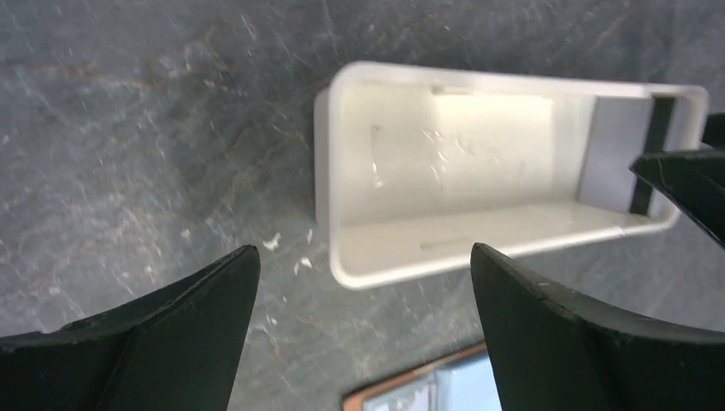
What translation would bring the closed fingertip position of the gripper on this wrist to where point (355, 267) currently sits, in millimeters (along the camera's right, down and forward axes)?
(-4, 10, 27)

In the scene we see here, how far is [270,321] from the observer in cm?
23.0

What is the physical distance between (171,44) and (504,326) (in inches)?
7.26

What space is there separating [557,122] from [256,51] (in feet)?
0.719

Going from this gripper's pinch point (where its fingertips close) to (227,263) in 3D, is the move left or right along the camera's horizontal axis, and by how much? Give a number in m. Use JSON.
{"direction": "left", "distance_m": 0.044}

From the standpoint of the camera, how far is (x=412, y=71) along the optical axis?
155 millimetres

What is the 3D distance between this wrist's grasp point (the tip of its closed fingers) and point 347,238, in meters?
0.068

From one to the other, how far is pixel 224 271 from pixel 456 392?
0.849 feet

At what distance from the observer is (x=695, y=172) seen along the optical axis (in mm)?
219

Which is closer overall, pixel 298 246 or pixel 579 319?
pixel 579 319

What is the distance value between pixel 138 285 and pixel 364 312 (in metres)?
0.138

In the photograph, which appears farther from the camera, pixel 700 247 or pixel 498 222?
pixel 700 247

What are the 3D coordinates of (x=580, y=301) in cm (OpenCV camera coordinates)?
(5.0, 2.3, 8.7)

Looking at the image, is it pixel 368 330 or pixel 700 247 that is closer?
pixel 368 330

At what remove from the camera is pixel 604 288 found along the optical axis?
36.4cm

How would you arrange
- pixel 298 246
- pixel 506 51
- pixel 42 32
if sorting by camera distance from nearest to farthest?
pixel 42 32 < pixel 298 246 < pixel 506 51

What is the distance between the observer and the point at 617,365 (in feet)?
0.202

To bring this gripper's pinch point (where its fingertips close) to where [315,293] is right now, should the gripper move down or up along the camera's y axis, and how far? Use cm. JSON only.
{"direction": "down", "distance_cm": 3.7}

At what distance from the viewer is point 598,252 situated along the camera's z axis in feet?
1.129

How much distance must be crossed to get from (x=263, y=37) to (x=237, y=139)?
54 mm

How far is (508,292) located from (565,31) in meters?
0.236

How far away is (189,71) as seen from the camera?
0.177 metres

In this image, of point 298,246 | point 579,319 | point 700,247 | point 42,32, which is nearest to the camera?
point 579,319

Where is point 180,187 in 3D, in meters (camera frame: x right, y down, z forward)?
(-0.097, -0.010, 0.189)

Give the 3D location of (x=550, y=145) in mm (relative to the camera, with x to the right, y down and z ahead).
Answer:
(138, -46, 280)

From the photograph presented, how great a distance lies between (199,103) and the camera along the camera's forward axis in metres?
0.183

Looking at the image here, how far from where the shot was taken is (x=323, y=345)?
250mm
